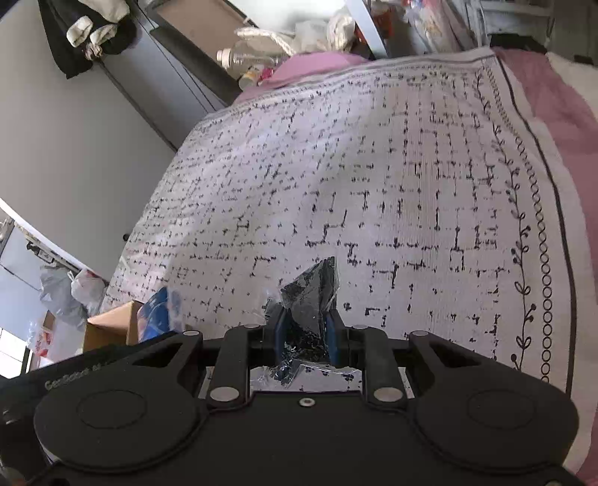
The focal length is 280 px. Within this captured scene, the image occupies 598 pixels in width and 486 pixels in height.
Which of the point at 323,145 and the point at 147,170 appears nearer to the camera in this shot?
the point at 323,145

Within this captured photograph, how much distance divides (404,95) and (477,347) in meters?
0.36

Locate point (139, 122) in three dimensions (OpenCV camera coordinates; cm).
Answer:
(-99.4, -73.1, 131.3)

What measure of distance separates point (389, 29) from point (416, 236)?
656 mm

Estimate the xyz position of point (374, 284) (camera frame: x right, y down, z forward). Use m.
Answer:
(0.060, 0.034, 0.243)

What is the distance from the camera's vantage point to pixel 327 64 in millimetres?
559

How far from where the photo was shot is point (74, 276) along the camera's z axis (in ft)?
3.54

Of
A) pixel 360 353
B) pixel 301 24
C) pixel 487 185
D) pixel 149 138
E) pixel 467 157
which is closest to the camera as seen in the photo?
pixel 360 353

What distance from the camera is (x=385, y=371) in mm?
67

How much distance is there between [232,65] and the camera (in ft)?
2.26

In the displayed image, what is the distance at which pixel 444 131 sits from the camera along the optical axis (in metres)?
0.30

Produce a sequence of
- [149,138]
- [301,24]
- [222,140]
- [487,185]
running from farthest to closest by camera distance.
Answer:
[149,138]
[301,24]
[222,140]
[487,185]

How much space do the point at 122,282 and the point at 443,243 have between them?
0.53 meters

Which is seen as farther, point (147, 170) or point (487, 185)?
point (147, 170)

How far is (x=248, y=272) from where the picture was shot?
1.031 ft

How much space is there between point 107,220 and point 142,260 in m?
1.06

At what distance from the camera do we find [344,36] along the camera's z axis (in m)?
0.58

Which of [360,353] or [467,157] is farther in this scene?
[467,157]

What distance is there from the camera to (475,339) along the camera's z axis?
184 mm

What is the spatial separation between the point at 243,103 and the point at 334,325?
62.7 centimetres

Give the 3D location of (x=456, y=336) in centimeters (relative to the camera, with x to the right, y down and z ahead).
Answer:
(12.0, 7.2, 19.3)

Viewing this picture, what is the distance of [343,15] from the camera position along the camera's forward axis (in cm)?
52.9

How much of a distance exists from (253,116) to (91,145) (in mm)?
1172
